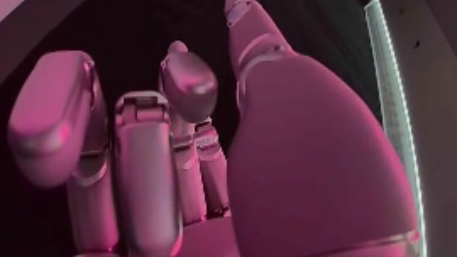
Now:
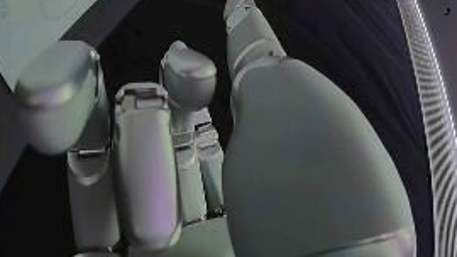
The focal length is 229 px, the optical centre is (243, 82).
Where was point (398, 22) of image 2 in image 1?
[367, 48]
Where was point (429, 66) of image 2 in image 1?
[394, 96]
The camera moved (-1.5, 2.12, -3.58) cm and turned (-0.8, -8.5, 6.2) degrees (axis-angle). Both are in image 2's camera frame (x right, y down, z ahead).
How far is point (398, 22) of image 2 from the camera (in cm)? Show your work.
In image 1: (367, 48)
Lens distortion: too large to triangulate
Depth by eye ≈ 192.3 cm
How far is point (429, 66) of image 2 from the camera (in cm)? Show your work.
In image 1: (394, 96)
Lens distortion: too large to triangulate
Depth by eye ≈ 154.0 cm
